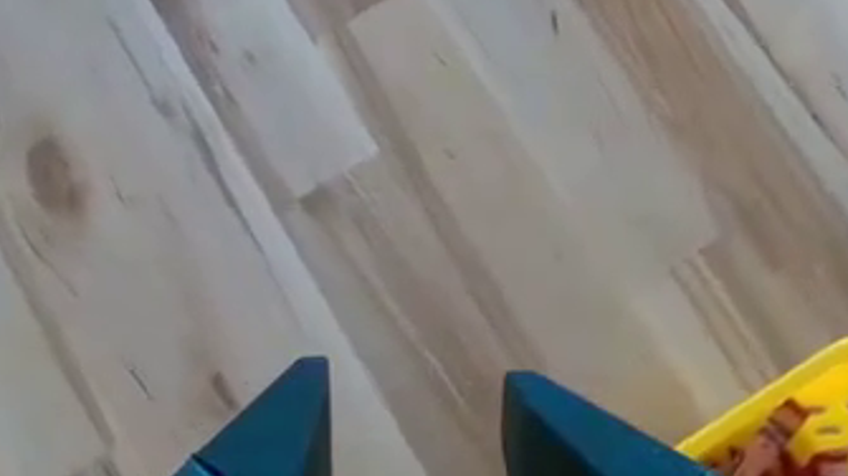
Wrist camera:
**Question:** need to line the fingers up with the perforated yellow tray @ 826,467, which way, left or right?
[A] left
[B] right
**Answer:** B

